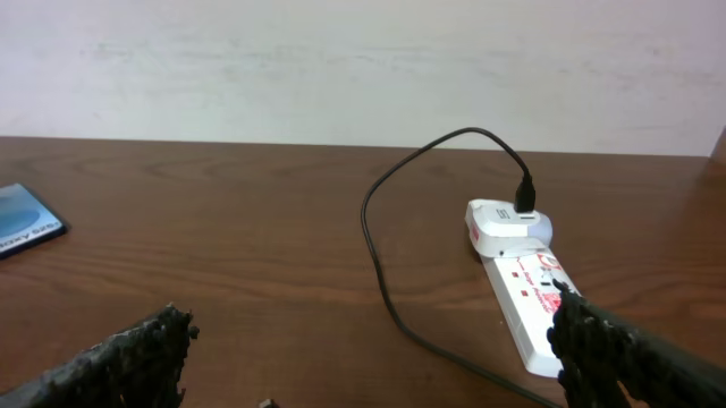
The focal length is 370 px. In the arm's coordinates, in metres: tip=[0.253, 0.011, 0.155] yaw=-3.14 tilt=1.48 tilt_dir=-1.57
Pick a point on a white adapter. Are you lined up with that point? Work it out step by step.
White adapter: pixel (511, 236)
Spot straight below the gripper: below the picture
Error right in the picture: about 0.134 m
Error up in the picture: about 0.208 m
Picture right, in the arm's axes = (cos(yaw), sin(yaw)) = (cos(-3.14), sin(-3.14)) = (-1.000, -0.002)
Picture up, in the arm's axes = (-sin(yaw), cos(yaw)) = (0.002, -1.000)
Move = error right * picture right + error up * picture up = 0.134 * (-1.000, -0.002) + 0.208 * (0.002, -1.000) = (-0.134, -0.208) m
Target = tip + move = (0.253, 0.011) + (-0.134, -0.208) = (0.119, -0.197) m
Length of the move = sqrt((-0.134)^2 + (-0.208)^2) = 0.247 m
Lined up (within 0.02 m)? 0.247 >= 0.02, so no
